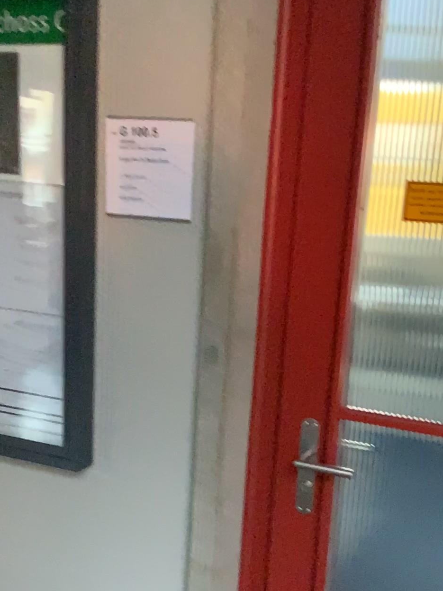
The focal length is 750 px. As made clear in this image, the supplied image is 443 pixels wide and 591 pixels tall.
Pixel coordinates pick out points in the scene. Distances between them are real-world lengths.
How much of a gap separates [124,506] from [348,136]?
3.33 ft

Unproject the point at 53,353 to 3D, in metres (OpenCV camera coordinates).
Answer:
(-0.41, 0.14, 1.83)

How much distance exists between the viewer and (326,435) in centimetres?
166

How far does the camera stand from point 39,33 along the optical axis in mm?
1732

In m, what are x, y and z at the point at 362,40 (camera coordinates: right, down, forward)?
(0.28, -0.50, 1.52)

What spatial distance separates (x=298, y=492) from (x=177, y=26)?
3.45ft

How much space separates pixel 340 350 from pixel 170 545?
0.65 m

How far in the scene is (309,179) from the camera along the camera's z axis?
64.0 inches

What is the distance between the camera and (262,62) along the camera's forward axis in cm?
156

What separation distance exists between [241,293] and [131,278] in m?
0.27

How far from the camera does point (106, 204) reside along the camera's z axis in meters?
1.72

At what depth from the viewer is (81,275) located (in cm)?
173

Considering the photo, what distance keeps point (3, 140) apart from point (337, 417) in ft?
3.31

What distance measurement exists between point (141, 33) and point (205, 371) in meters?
0.74

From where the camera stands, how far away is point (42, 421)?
6.18 ft

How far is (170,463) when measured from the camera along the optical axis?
1.77m

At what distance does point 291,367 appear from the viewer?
1692 mm

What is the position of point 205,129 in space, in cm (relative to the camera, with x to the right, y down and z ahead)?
(-3, -35, 161)
